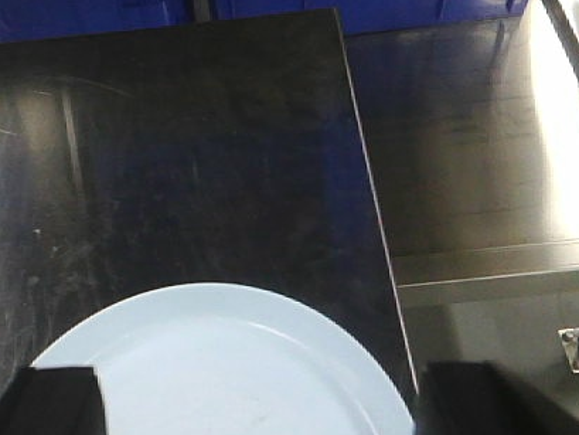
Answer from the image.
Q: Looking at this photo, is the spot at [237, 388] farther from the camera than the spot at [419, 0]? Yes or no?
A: No.
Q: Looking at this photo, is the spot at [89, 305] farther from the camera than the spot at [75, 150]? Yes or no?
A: No.
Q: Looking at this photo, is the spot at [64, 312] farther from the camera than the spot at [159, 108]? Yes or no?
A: No.
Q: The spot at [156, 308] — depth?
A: 12.9 in.
